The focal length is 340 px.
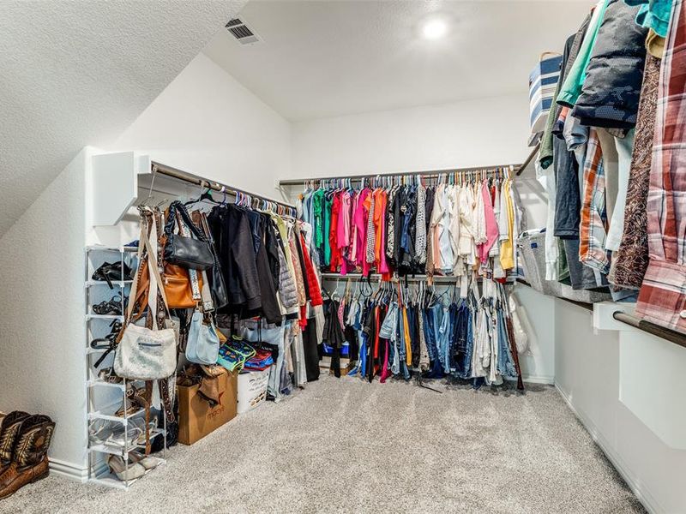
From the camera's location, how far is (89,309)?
181 centimetres

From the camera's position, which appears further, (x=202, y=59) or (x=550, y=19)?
(x=202, y=59)

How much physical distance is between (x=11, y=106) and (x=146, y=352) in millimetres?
1165

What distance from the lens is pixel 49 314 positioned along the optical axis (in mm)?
1888

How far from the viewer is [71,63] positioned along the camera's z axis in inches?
56.2

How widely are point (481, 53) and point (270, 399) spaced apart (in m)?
3.14

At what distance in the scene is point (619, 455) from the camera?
1692mm

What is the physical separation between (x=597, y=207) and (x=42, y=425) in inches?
103

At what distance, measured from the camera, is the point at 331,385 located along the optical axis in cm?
304

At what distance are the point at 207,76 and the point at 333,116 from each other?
1.40 metres

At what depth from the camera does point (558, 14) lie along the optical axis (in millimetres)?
2094

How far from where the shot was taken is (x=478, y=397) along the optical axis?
106 inches

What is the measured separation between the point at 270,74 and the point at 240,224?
4.62 feet

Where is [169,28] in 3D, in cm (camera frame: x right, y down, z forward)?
(-73, -96, 147)

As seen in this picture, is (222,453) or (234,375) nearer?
(222,453)

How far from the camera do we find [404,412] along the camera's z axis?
2.46 m

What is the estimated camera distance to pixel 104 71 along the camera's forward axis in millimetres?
1522

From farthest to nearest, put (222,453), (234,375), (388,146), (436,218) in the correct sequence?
(388,146) → (436,218) → (234,375) → (222,453)

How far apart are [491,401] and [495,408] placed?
0.42 ft

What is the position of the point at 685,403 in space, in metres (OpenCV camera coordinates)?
(1.06, 0.45, 1.00)

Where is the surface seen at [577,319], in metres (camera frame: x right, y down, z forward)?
(1.71, 0.45, 2.38)

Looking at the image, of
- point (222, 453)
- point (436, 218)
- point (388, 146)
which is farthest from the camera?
point (388, 146)

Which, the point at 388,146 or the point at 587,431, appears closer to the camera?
the point at 587,431
